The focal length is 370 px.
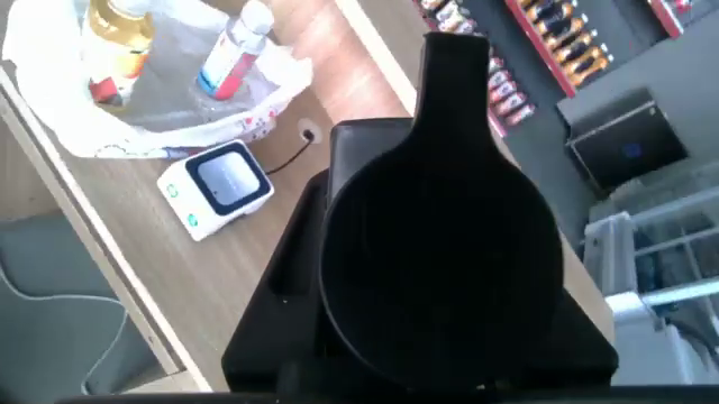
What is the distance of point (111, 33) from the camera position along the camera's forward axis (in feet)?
1.281

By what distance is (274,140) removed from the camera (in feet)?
1.741
